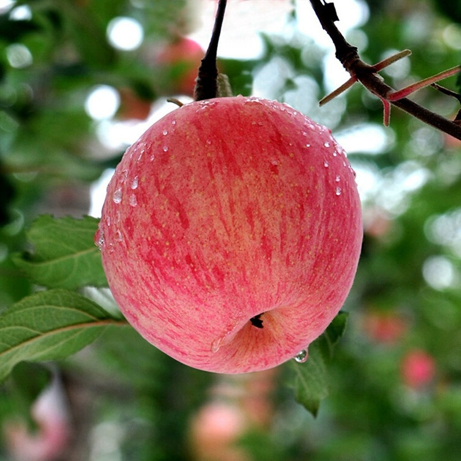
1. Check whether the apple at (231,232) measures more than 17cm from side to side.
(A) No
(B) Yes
(A) No
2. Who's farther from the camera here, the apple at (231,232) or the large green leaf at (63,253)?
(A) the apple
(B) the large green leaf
(B) the large green leaf
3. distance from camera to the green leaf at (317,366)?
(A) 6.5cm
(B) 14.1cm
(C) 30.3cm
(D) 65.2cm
(C) 30.3cm
